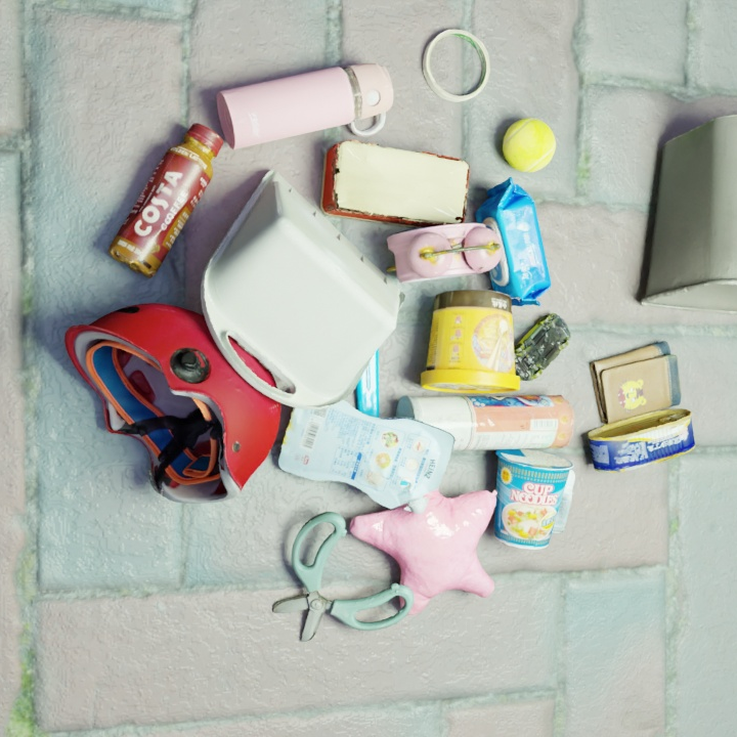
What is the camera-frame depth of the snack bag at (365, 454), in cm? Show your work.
Edges: (287, 424), (443, 477)
Real size across the view ≈ 19.2 cm
Apparent size = √((443 - 287)² + (477 - 424)²) = 165 px
Focal length ≈ 940 px
Distance from the camera = focal length · real size / apparent size = 940 · 19.2 / 165 = 109.4 cm
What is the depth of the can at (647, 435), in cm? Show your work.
Edges: (590, 453), (692, 427)
Real size across the view ≈ 13.9 cm
Apparent size = √((692 - 590)² + (453 - 427)²) = 105 px
Distance from the camera = focal length · real size / apparent size = 940 · 13.9 / 105 = 124.4 cm
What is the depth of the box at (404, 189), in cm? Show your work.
Edges: (323, 174), (467, 194)
Real size across the view ≈ 17.2 cm
Apparent size = √((467 - 323)² + (194 - 174)²) = 145 px
Distance from the camera = focal length · real size / apparent size = 940 · 17.2 / 145 = 111.5 cm
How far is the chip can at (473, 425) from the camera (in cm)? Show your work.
Edges: (397, 416), (574, 413)
Real size across the view ≈ 21.9 cm
Apparent size = √((574 - 397)² + (416 - 413)²) = 177 px
Distance from the camera = focal length · real size / apparent size = 940 · 21.9 / 177 = 116.3 cm
